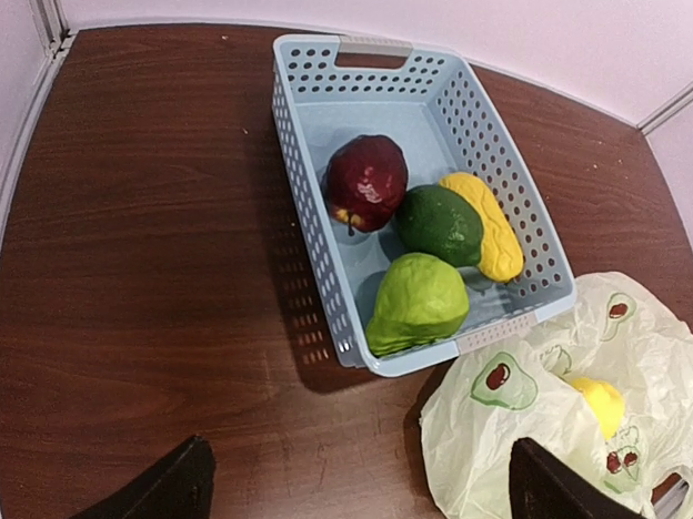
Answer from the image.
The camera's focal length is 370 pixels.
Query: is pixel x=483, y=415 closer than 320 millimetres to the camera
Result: Yes.
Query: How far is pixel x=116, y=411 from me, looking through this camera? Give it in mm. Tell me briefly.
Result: Estimated at 225 millimetres.
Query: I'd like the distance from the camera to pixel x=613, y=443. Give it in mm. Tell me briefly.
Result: Around 272 millimetres.
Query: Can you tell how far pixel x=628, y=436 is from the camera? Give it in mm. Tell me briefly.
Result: Close to 269 millimetres.
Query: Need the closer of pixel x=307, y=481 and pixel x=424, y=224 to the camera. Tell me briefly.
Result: Pixel x=307, y=481, I think.
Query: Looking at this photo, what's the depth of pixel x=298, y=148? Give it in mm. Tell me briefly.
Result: About 257 millimetres.
